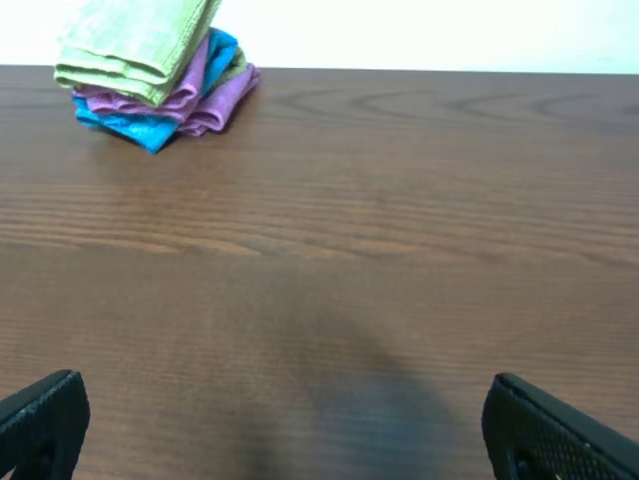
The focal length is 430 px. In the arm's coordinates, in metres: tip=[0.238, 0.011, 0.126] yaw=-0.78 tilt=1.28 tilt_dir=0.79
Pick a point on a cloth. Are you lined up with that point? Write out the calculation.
Cloth: pixel (132, 39)
Where the gripper would land if lowered vertically: below the image
Error right in the image ≈ -0.126 m
Error up in the image ≈ 0.331 m
Image right, in the arm's axes = (cos(yaw), sin(yaw)) = (cos(-0.78), sin(-0.78)) = (0.711, -0.703)
Image up, in the arm's axes = (-sin(yaw), cos(yaw)) = (0.703, 0.711)
Move = error right * image right + error up * image up = -0.126 * (0.711, -0.703) + 0.331 * (0.703, 0.711) = (0.143, 0.324) m
New position = tip + move = (0.238, 0.011) + (0.143, 0.324) = (0.381, 0.335) m
Length of the move = sqrt(0.143^2 + 0.324^2) = 0.354 m
Lined up (within 0.02 m)? 0.354 >= 0.02, so no
